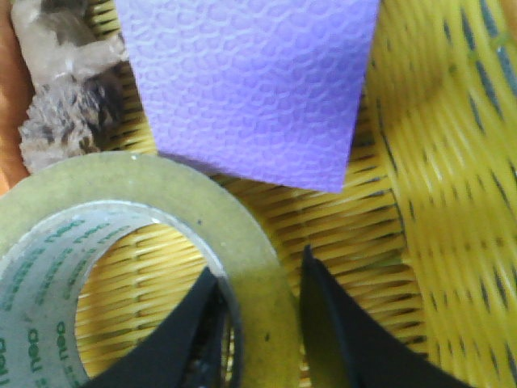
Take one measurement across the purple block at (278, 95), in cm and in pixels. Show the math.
Actual size ≈ 5.7 cm
Edge pixels: (140, 95), (359, 95)
Size in pixels = 359 − 140 = 219 px
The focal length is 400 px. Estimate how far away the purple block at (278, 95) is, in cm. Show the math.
Distance = focal length × actual size / size in pixels = 400 × 5.7 / 219 = 10.4 cm
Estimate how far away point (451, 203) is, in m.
0.121
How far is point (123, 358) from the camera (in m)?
0.072
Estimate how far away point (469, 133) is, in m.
0.109
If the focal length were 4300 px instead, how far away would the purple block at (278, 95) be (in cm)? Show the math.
Distance = focal length × actual size / size in pixels = 4300 × 5.7 / 219 = 111.9 cm
